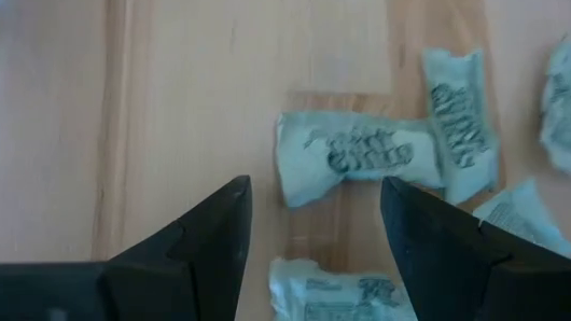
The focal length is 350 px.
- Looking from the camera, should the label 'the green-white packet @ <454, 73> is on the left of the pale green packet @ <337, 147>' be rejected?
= yes
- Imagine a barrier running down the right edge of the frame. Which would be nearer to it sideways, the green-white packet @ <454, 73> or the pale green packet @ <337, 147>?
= the green-white packet
